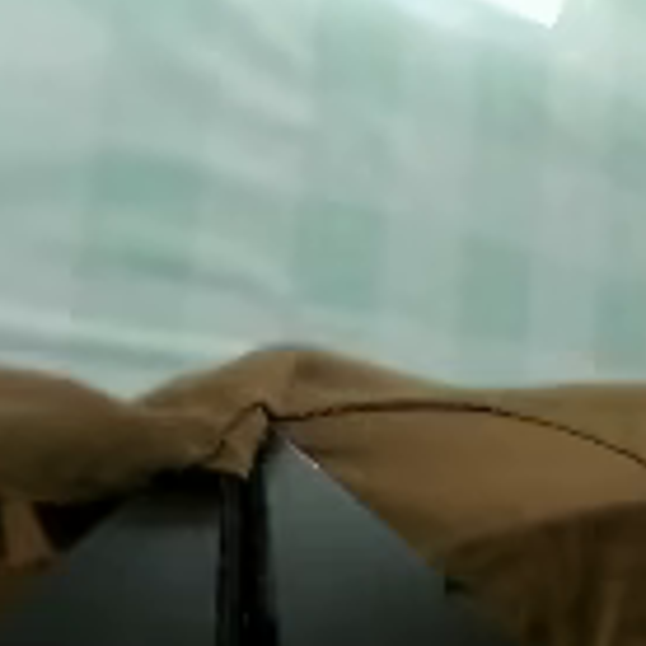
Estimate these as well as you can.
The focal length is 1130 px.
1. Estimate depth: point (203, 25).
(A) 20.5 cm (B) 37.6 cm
B
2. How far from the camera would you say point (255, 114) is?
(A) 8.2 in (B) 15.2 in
B
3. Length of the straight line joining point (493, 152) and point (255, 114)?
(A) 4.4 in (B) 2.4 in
A
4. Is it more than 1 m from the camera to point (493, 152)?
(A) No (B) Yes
A
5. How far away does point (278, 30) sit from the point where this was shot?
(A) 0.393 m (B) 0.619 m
A
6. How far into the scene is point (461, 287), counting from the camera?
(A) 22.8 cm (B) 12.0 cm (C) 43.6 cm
C
